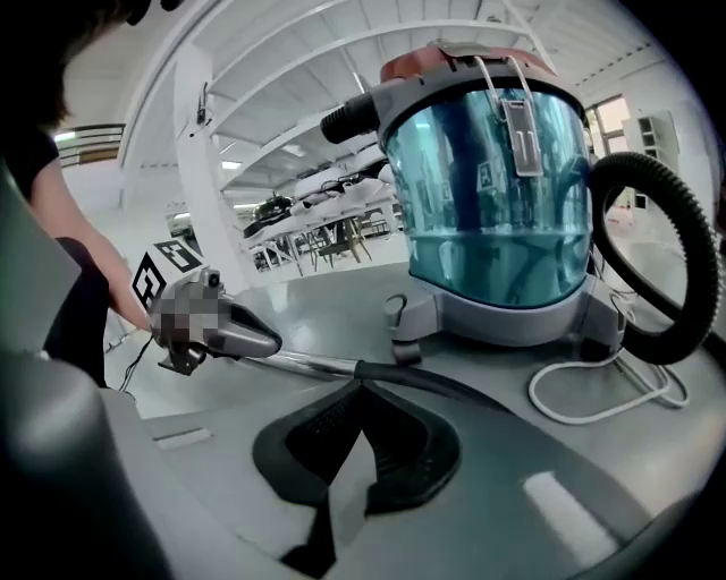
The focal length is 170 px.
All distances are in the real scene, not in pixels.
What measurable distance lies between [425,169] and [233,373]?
493mm

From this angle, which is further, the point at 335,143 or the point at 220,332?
the point at 335,143

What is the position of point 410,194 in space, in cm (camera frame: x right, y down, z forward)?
(6.3, -13.2, 20.6)

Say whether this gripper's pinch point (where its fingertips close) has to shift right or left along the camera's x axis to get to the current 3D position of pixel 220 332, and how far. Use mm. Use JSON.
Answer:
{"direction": "left", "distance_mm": 141}

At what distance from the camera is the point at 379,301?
0.442 metres

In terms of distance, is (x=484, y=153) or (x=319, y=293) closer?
(x=484, y=153)

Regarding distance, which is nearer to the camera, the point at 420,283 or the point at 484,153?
the point at 484,153

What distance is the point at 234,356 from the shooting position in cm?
17.7

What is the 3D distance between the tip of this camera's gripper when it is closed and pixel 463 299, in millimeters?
151

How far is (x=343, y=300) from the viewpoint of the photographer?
1.655ft

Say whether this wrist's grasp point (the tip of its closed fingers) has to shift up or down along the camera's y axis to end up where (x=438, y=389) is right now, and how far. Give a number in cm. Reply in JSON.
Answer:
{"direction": "down", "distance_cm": 4.7}

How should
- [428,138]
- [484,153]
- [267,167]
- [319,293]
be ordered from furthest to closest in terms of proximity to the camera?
[267,167] > [319,293] > [428,138] > [484,153]

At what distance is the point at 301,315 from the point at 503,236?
19.19 inches

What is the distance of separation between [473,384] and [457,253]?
0.165 meters

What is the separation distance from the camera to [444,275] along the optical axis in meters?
0.202

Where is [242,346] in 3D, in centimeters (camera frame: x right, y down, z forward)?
(-13.1, 5.7, 15.9)

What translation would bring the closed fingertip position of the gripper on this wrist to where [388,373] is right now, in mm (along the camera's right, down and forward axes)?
(39, 47, 94)

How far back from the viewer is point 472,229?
0.152 meters

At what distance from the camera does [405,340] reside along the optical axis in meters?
0.221

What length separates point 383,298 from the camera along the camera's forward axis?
0.454m

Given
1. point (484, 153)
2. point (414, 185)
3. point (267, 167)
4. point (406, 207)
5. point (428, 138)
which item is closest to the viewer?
point (484, 153)

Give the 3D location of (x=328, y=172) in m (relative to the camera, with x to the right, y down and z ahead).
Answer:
(-0.172, -0.600, 0.741)

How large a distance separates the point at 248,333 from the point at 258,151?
1.022 m

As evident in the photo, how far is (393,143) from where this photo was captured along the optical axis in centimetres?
18.2

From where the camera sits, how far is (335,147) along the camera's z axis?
869 millimetres

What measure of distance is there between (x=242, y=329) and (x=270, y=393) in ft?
0.479

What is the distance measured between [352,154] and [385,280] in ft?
3.642
